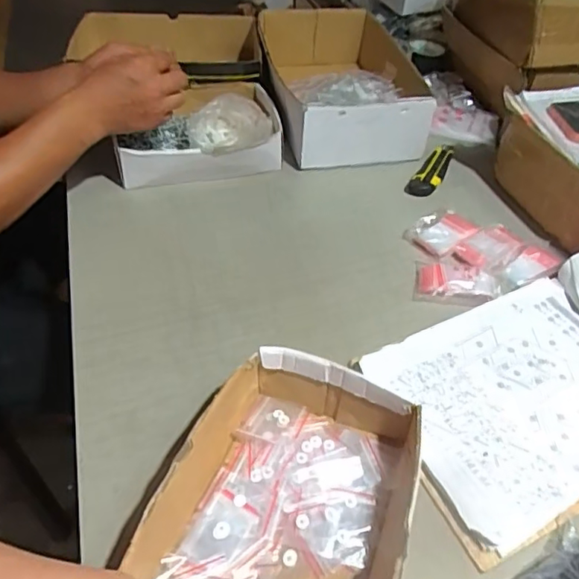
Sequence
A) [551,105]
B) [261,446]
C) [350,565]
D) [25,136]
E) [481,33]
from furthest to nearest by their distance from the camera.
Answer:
[481,33]
[551,105]
[25,136]
[261,446]
[350,565]

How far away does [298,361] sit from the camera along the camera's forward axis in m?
0.518

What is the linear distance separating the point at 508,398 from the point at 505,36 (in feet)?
1.824

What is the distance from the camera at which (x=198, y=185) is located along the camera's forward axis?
79.0cm

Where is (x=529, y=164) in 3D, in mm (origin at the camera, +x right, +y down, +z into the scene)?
(326, -170, 735)

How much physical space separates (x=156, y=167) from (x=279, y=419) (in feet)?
1.324

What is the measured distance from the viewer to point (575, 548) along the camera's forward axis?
0.453 metres

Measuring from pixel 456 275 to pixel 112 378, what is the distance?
0.393m

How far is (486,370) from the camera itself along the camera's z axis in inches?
22.89

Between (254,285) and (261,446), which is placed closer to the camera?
(261,446)

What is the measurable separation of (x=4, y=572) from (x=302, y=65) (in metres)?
0.884

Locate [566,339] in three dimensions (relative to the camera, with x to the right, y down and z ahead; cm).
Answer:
(30.4, 5.4, 60.5)

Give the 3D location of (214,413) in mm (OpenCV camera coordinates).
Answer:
(-62, 103, 484)

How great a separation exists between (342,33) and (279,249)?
445mm

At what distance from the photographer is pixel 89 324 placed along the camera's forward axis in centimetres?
60.5

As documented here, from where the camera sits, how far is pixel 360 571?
0.453 meters

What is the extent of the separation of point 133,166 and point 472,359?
501 mm

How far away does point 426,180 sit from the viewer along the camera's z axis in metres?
0.774

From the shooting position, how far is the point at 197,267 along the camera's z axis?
26.88 inches

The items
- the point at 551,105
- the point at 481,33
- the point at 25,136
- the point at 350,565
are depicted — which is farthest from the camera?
the point at 481,33

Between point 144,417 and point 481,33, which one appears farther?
point 481,33

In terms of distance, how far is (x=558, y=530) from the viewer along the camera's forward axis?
47.2cm
